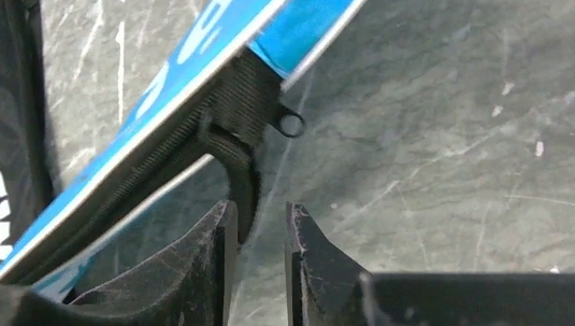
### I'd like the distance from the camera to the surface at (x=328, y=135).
approximately 32.7 centimeters

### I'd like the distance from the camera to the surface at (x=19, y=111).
approximately 47.5 centimeters

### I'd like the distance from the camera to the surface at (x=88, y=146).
approximately 44.7 centimeters

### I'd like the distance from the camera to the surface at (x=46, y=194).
approximately 45.5 centimeters

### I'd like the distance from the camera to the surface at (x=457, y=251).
approximately 28.0 centimeters

